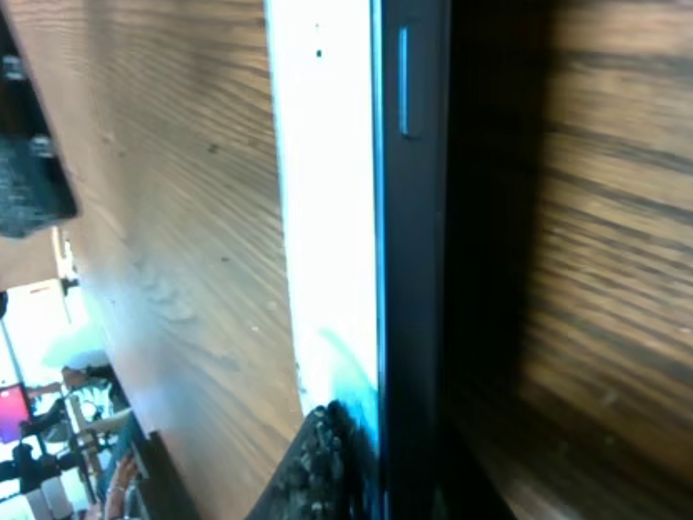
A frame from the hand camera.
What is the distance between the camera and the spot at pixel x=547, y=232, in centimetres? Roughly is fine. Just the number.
8
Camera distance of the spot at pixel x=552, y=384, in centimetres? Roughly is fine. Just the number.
8
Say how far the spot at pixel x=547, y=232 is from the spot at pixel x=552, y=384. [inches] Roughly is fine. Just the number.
1
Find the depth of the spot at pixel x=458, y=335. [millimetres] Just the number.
98
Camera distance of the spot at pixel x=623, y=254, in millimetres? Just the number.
66
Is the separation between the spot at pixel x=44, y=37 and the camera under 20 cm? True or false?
False
